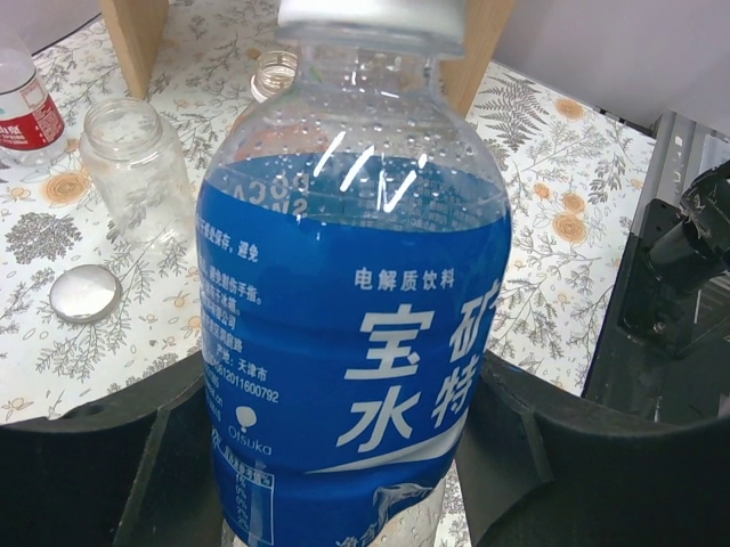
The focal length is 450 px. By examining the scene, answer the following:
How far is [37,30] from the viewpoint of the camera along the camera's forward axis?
0.54m

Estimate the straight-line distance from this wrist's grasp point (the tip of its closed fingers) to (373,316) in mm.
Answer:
84

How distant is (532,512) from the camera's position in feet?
0.23

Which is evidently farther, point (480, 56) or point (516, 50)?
point (516, 50)

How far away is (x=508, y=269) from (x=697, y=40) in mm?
416

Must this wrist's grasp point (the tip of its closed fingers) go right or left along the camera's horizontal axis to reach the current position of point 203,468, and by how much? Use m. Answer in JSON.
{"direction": "left", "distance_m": 0.030}

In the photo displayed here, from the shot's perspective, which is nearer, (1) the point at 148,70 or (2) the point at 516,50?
(1) the point at 148,70

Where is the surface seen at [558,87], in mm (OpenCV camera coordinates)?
(308, -290, 675)

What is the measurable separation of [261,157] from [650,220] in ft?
1.87

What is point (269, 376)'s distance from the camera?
2.79 inches

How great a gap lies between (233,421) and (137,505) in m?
0.02

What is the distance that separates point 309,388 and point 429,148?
0.04 metres

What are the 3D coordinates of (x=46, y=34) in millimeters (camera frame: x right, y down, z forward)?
(-382, -300, 545)

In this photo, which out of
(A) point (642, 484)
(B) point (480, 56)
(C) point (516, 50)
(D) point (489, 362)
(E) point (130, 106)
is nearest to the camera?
(A) point (642, 484)

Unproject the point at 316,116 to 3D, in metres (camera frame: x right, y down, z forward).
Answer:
(-0.006, -0.026, 0.073)

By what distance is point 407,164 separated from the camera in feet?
0.23

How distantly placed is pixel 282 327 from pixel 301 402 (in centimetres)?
1.3

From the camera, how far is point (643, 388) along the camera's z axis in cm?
41.2

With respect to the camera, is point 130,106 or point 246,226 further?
point 130,106

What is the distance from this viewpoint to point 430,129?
0.08 meters

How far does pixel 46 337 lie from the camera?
36.0 cm

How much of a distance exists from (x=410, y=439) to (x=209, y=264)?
1.79 inches

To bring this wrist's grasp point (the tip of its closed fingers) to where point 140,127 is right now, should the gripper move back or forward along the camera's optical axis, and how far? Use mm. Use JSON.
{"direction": "forward", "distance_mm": 177}

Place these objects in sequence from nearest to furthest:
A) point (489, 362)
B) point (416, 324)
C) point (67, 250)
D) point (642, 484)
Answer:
point (642, 484), point (416, 324), point (489, 362), point (67, 250)

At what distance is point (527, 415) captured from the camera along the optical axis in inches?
2.96

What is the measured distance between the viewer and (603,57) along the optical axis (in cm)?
62.0

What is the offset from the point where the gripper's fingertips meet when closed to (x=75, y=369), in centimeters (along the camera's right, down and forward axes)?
(-22.1, 5.5, 20.2)
